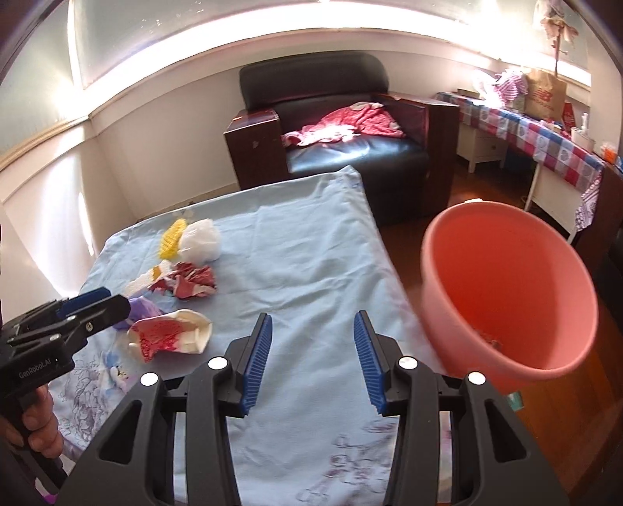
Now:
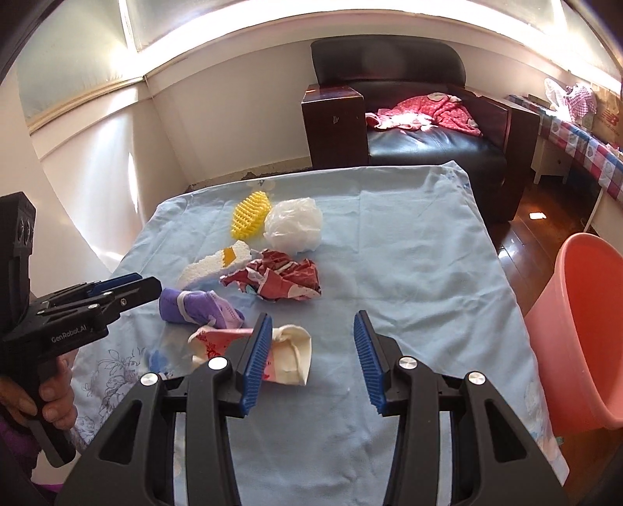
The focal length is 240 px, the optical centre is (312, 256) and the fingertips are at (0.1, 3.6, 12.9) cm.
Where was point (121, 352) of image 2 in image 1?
[85, 360]
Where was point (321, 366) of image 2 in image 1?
[216, 341]
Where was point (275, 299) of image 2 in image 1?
[187, 298]
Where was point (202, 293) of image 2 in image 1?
[135, 299]
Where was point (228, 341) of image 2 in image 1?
[154, 331]
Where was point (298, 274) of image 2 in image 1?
[198, 276]
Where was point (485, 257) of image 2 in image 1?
[356, 243]
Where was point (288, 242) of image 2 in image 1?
[192, 255]
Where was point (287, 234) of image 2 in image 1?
[190, 249]
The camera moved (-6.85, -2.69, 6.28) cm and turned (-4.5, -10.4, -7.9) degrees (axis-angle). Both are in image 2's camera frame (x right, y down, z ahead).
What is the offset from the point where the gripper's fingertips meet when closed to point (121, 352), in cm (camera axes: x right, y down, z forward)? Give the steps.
Match in image 1: (85, 360)
Lens distortion: significant, but it mostly cancels in the depth
Without the rotation = (85, 360) rotated by (4.5, 10.4, 7.9) degrees = (151, 302)
Disparity in y = 302 − 352 = -50 px
Pixels from centre = 302 − 256 = 46 px
Depth = (focal length × move down − pixels from centre × move ahead) / disparity = (240 × (-2.69) − 46 × 6.28) / (-50) = (-645.6 − 288.88) / (-50) = -934.48 / (-50) = 18.7 cm
Right of the camera ≈ -21.3 cm
Down from the camera ≈ 10.7 cm
Offset = (right, down, depth) − fingertips = (-21.3, 10.7, 18.7) − (0.1, 3.6, 12.9) = (-21.4, 7.1, 5.8) cm
Between the fingers? no
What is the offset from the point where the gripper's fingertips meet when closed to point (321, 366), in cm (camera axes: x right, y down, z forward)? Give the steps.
Match in image 1: (216, 341)
Lens distortion: too large to triangulate
Depth by eye ≈ 16.6 cm
Right of the camera ≈ 0.7 cm
Down from the camera ≈ 8.2 cm
Offset = (right, down, depth) − fingertips = (0.7, 8.2, 16.6) − (0.1, 3.6, 12.9) = (0.6, 4.6, 3.7) cm
Between the fingers? no
